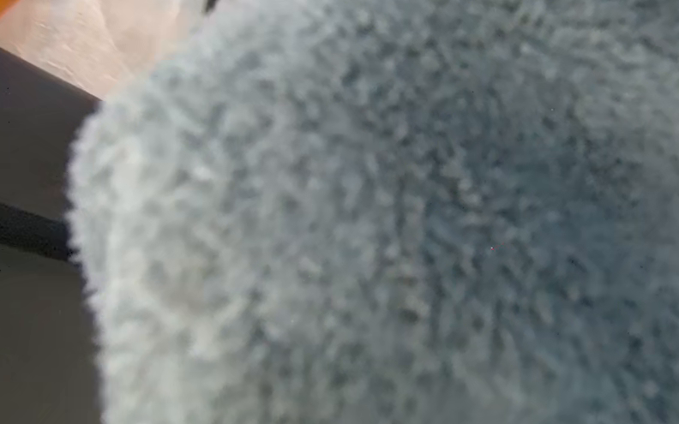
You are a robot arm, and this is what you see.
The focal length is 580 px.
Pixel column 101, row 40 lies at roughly 18.4 in from the camera.
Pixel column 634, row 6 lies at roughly 2.1 in from the camera.
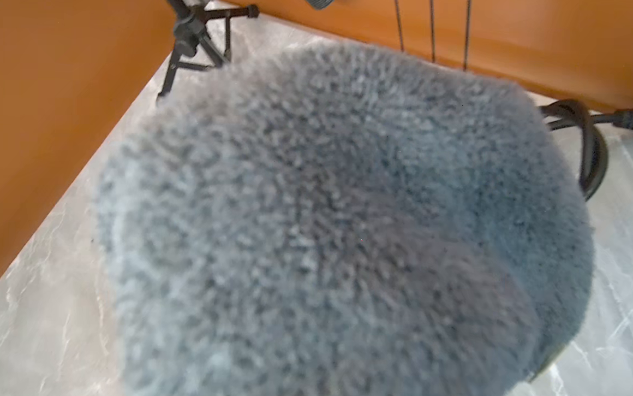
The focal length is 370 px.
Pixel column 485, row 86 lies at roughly 2.6 in from the camera.
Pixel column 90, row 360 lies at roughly 14.7 in from the camera.
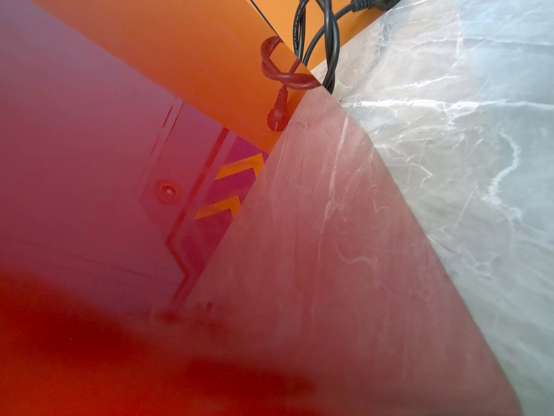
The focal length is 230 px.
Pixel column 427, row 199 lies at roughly 5.4 in from the camera.
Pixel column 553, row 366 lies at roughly 3.1 in from the camera.
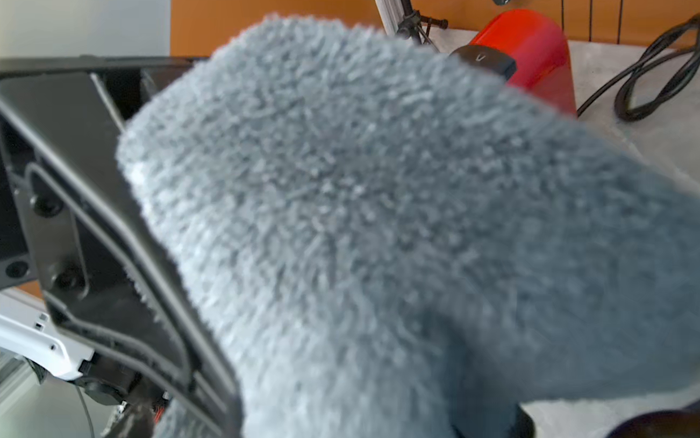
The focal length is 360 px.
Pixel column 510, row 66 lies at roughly 12.8 in from the camera.
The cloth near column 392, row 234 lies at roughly 2.0 in from the camera.
